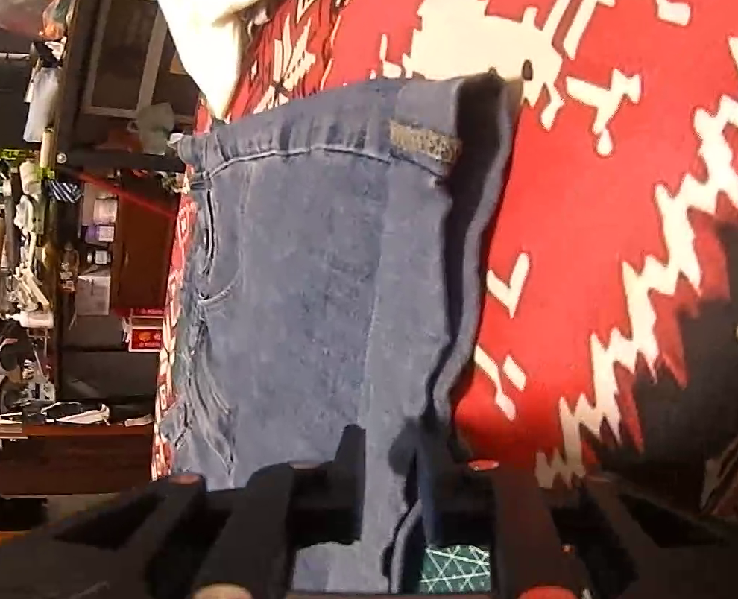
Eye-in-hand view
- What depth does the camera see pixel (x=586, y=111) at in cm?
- 12.4 cm
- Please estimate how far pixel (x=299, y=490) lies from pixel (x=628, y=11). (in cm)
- 12.9 cm
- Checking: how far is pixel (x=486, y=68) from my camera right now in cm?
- 15.7 cm
